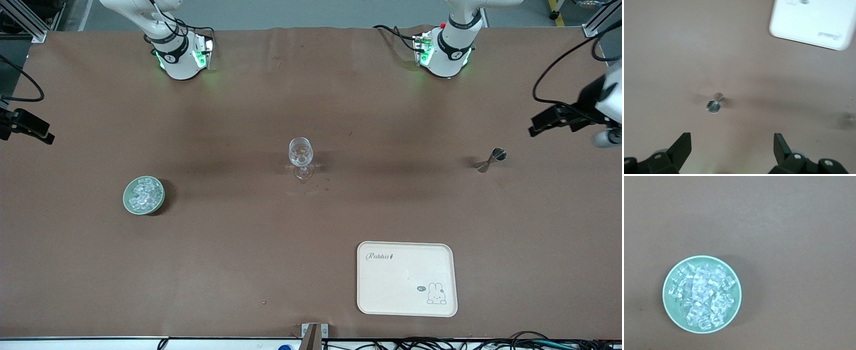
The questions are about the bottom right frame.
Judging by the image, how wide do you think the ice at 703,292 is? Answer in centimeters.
11.0

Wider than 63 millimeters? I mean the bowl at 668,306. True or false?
True.

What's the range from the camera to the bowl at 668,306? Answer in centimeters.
55.8

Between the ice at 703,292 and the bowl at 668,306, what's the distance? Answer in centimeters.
6.5

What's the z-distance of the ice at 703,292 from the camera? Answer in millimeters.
562

